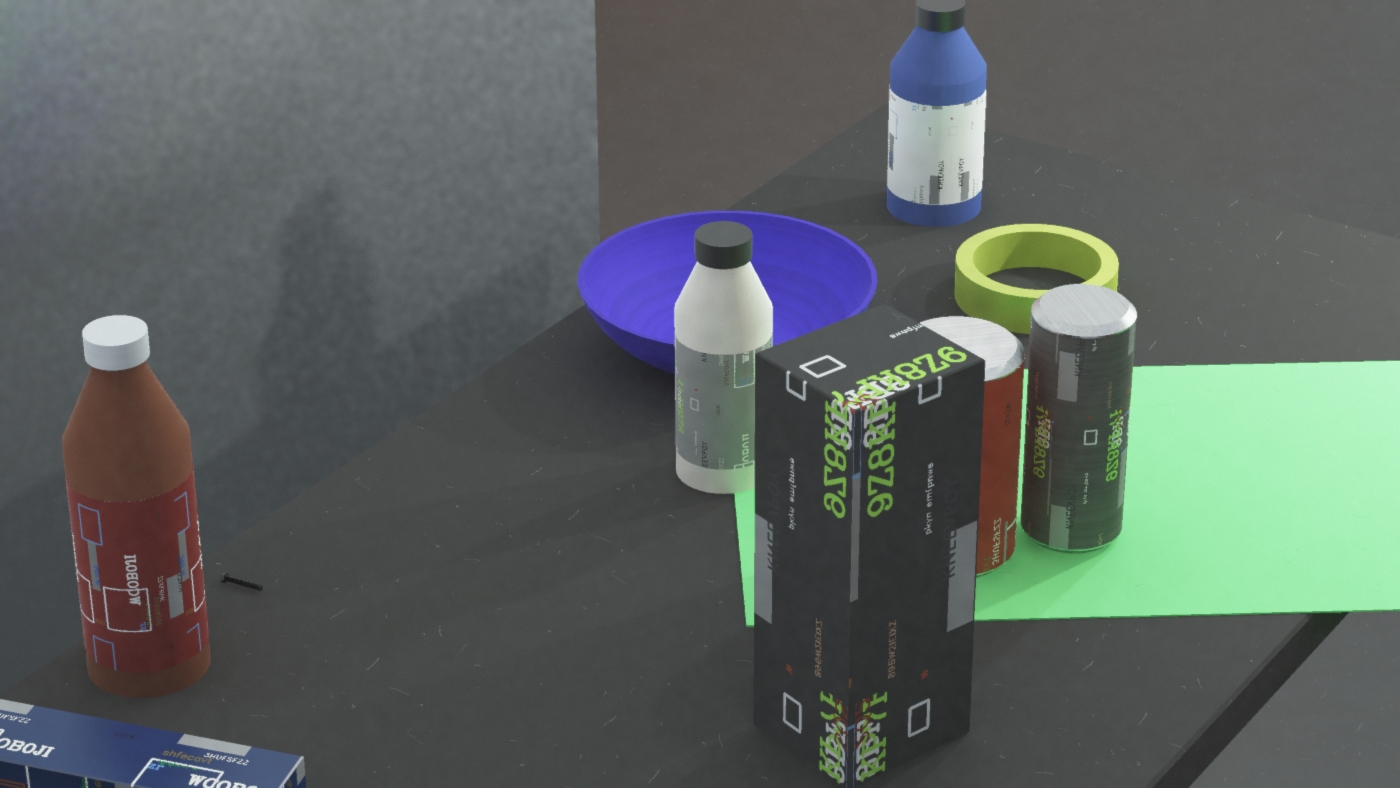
Can you tell how far the bolt seen at (x=238, y=581) is from the camera? Round it.
6 feet
Can you tell how far the bottle seen at (x=134, y=521) is from the camera? Round it.
5 feet
Can you tell how far the spot at (x=942, y=634) is from the camera? Round it.
5 feet
Can you tell how far the box seen at (x=865, y=542) is from the camera? Round it.
5 feet
Can you tell how far the spot at (x=721, y=34) is from the camera? Round it.
14 feet
Can you tell how far the spot at (x=717, y=304) is from the camera? Round it.
6 feet
Which has the lower depth value, the spot at (x=215, y=734) or the spot at (x=899, y=92)?
the spot at (x=215, y=734)
